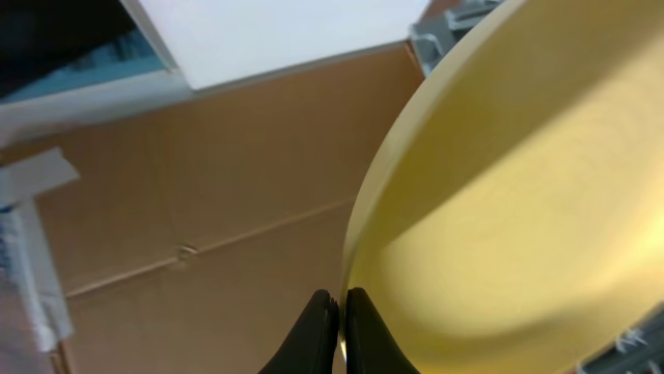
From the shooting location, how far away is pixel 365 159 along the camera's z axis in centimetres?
51.0

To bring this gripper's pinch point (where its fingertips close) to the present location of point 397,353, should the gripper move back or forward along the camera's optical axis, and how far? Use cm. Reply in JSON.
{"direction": "back", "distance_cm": 3.3}

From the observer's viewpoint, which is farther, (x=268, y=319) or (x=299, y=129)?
(x=299, y=129)

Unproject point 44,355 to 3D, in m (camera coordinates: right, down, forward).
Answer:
(-0.361, 0.209, 0.416)

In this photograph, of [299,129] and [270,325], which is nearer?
[270,325]

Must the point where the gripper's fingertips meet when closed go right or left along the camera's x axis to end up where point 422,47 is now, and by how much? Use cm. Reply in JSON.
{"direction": "right", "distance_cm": 9.2}

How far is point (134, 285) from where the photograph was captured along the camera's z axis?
44.0cm

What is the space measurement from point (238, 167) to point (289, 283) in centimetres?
17.8

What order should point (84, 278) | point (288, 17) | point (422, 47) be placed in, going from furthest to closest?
point (84, 278) > point (288, 17) > point (422, 47)

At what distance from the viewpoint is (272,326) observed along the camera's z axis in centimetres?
46.0

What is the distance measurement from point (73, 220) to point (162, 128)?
0.545 ft

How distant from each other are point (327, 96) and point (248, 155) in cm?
14.8

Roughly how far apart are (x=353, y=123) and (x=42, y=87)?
0.431 meters

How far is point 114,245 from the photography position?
44.3 cm

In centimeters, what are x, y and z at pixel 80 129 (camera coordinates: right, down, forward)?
(-34.7, -7.9, 45.5)

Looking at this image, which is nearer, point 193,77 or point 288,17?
point 288,17

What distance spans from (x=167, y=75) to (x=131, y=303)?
316 mm

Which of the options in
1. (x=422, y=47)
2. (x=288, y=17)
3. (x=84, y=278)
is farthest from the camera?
(x=84, y=278)

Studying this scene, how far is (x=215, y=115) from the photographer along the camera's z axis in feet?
1.587

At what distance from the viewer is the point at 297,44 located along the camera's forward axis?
1.492 ft

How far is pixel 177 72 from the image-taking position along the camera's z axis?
0.455 metres

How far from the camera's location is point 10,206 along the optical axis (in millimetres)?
431

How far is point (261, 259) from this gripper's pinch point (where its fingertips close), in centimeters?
39.3

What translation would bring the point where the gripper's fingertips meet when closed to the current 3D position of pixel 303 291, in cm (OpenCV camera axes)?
(-4.3, 11.2, 37.7)

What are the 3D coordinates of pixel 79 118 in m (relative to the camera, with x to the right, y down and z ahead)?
(-0.350, -0.094, 0.457)

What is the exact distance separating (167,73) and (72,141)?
157 millimetres

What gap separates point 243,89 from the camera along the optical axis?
494mm
